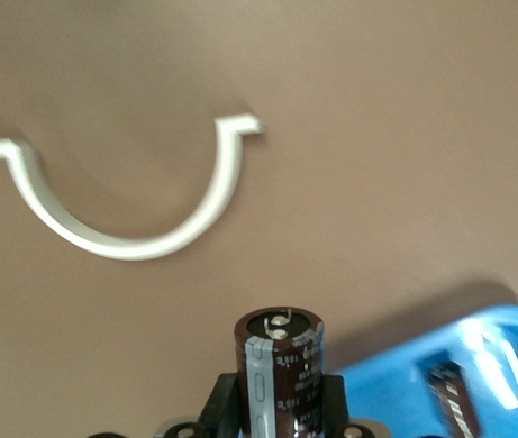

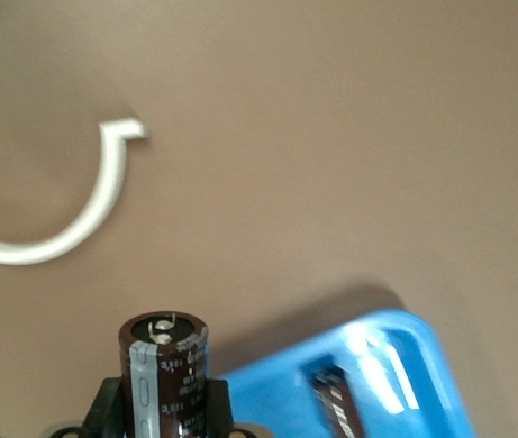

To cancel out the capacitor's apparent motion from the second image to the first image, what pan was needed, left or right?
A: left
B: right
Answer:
B
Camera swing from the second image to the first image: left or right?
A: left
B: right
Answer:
A
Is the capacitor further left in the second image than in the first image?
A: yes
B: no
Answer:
A
